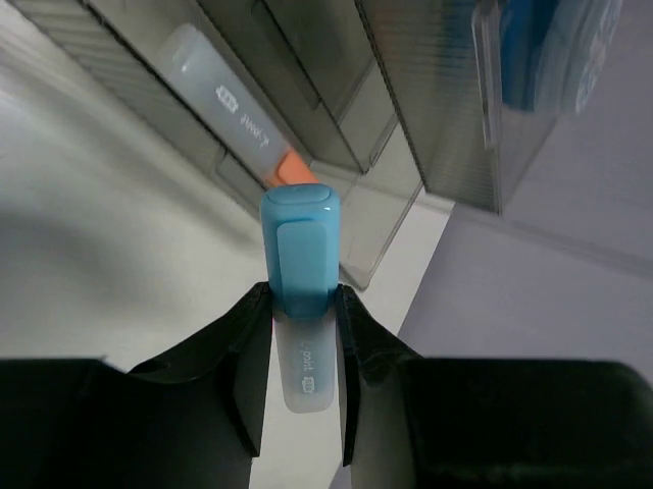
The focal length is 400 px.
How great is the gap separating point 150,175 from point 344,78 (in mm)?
172

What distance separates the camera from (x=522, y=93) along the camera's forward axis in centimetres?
20.5

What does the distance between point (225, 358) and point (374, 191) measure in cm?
23.3

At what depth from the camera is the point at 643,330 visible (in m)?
0.556

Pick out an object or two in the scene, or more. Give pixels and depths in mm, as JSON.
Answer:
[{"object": "box", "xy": [429, 112], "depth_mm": 193}, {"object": "jar", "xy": [541, 51], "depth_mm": 190}]

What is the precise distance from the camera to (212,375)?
6.8cm

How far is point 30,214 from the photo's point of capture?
189mm

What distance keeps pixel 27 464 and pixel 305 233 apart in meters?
0.093

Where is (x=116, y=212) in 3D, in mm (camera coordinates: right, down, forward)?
(-113, -20, 223)

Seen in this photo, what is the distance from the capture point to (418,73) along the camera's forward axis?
0.174 m

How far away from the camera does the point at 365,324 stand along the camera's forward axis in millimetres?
101

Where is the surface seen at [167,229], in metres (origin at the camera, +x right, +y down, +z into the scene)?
(-0.095, -0.012, 0.253)

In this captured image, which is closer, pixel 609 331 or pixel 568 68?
pixel 568 68

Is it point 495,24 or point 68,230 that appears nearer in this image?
point 495,24

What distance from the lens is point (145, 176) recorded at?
9.01 inches

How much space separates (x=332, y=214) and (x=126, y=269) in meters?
0.172

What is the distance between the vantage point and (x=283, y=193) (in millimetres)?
115
